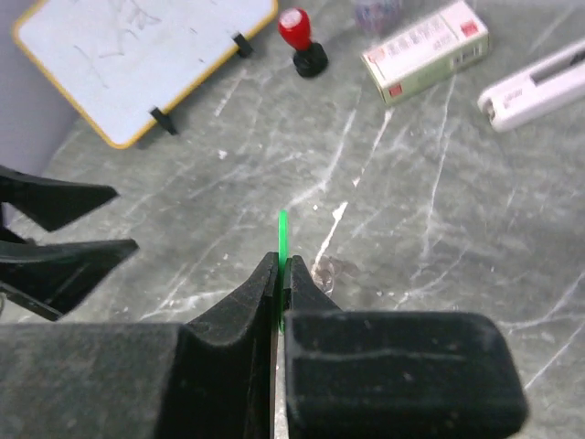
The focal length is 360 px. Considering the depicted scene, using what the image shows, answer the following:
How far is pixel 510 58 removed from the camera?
360mm

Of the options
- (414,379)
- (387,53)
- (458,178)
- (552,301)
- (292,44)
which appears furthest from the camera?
(292,44)

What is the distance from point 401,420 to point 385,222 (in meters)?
0.33

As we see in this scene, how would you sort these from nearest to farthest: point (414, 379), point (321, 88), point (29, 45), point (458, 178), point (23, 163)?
point (414, 379) < point (458, 178) < point (321, 88) < point (29, 45) < point (23, 163)

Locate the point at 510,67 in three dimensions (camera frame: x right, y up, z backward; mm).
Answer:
(212, 150, -357)

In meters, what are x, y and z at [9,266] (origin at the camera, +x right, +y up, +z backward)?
(-0.207, -0.035, -0.254)

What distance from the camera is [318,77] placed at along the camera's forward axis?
1.448 ft

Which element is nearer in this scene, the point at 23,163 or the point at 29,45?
the point at 29,45

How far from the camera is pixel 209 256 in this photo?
41.0 cm

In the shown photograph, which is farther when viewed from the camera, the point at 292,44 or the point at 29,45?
the point at 29,45

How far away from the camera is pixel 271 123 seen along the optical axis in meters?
0.44

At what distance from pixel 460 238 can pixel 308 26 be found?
0.892 feet

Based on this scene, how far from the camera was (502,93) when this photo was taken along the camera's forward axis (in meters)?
0.32

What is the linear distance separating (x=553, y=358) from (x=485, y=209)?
0.13 meters

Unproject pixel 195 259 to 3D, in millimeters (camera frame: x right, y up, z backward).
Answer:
(-121, -49, -416)

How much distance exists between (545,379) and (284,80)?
40.7cm

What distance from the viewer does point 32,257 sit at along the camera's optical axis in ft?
0.84

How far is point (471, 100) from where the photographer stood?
1.181 ft

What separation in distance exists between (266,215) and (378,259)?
0.13 m

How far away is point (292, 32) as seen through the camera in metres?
0.39

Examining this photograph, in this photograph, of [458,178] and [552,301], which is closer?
[552,301]

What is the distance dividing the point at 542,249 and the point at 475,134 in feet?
0.40

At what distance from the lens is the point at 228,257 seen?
0.40 m
